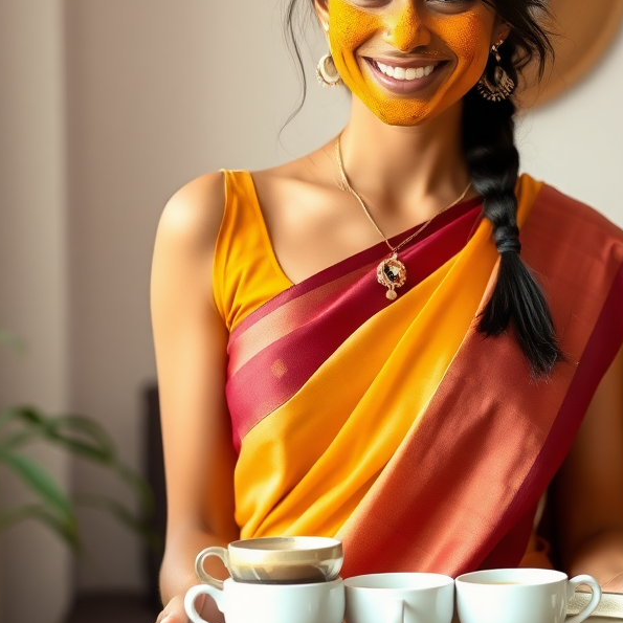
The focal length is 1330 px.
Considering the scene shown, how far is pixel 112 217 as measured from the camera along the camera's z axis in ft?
9.95

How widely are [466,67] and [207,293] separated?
1.10 feet

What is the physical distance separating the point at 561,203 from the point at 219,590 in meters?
0.59

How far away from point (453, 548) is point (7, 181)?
1.95 meters

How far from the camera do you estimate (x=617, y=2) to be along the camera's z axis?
9.66 ft

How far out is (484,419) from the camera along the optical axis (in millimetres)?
1239

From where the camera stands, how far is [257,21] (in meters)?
2.99

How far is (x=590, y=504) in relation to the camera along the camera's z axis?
1367mm

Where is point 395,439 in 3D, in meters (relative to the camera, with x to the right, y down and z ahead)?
(0.08, 0.12, 1.24)

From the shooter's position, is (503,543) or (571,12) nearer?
(503,543)

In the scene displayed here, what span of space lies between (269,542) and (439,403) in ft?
0.83

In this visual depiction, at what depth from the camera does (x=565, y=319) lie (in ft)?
4.34

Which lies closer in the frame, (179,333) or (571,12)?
(179,333)

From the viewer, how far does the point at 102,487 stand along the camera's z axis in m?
3.09

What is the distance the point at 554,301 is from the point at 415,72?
27 centimetres

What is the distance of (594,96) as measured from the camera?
299cm

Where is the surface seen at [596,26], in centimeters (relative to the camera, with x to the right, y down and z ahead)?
(64, -64, 295)

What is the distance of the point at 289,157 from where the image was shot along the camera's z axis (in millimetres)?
2985

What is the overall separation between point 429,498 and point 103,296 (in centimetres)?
194

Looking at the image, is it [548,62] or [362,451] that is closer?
[362,451]

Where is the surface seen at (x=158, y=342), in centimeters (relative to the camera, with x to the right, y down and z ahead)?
(-15, 3, 133)
